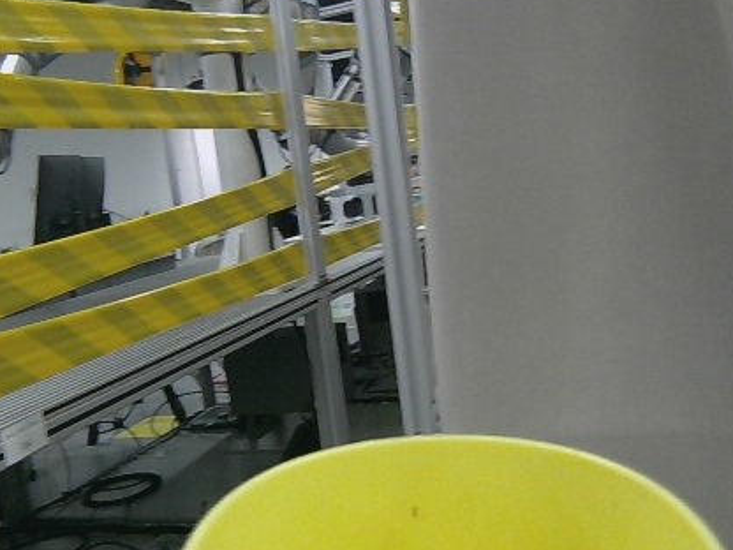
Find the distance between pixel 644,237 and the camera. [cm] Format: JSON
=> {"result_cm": 72.8}
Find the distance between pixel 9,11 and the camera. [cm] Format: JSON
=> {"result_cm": 122.6}
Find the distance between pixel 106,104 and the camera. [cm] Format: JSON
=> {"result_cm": 143.2}
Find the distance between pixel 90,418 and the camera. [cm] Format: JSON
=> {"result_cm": 127.7}
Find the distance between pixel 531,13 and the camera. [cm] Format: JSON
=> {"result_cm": 74.3}
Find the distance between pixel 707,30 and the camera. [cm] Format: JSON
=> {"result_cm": 66.7}
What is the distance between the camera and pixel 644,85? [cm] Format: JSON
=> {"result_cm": 71.4}
